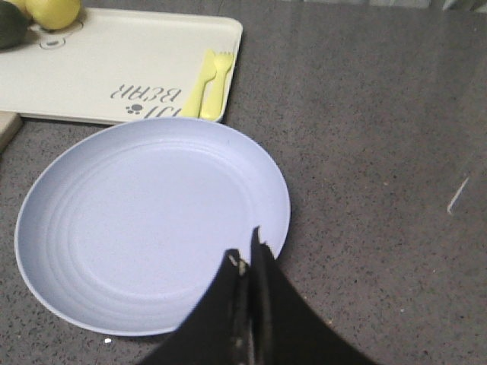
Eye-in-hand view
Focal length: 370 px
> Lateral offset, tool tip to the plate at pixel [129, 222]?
I'd say 106 mm to the left.
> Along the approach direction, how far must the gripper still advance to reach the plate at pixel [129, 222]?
Looks like 206 mm.
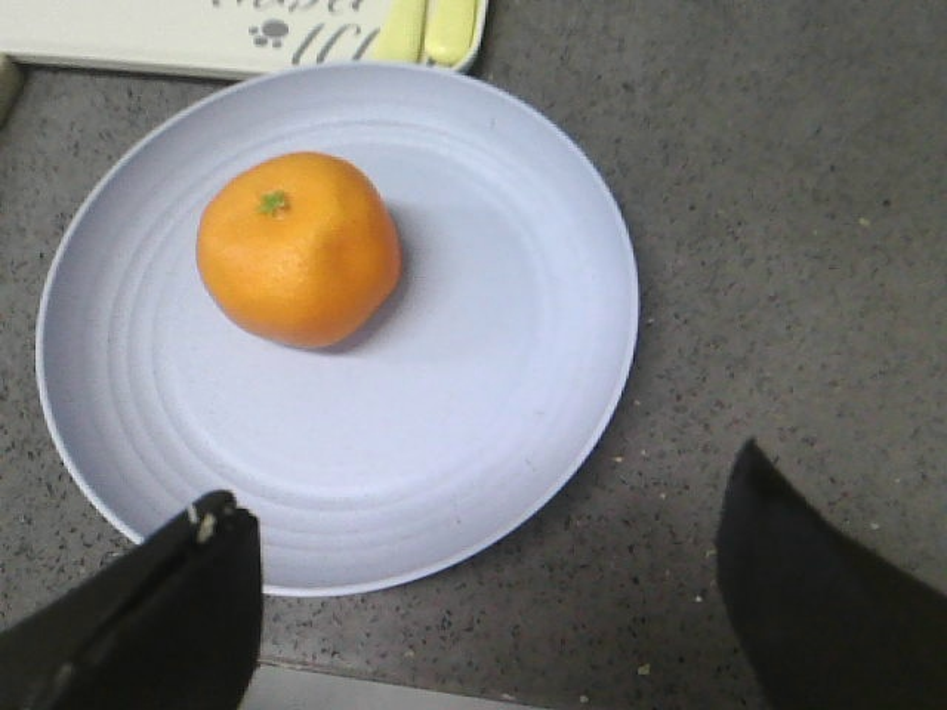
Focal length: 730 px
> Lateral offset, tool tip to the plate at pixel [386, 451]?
I'd say 35 mm to the left.
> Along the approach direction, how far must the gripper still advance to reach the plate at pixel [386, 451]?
Looks like 147 mm.
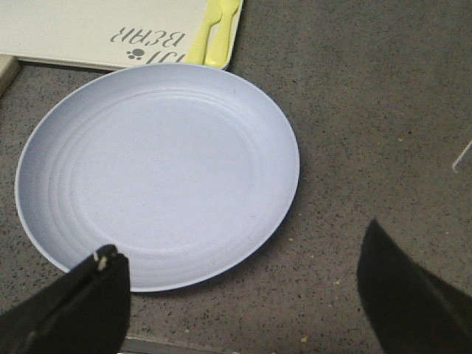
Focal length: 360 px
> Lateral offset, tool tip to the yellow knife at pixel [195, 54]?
I'd say 48 mm to the left.
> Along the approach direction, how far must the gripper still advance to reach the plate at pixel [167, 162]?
Looks like 212 mm.
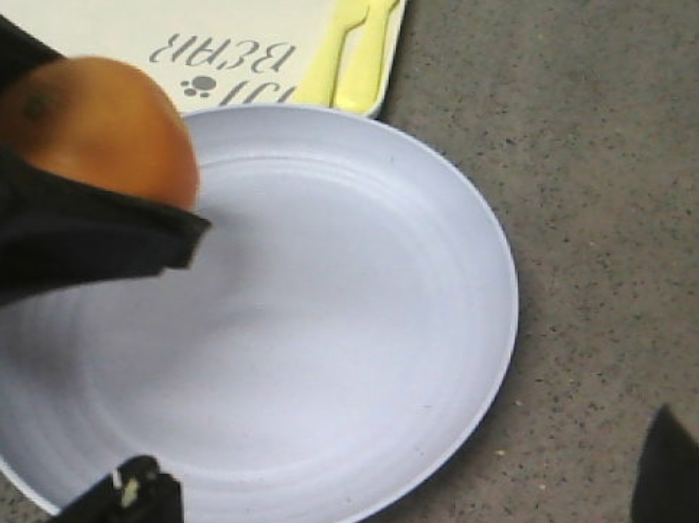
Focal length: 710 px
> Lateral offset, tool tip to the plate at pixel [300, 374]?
I'd say 42 mm to the left.
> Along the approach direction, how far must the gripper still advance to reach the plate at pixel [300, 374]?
Looks like 179 mm.
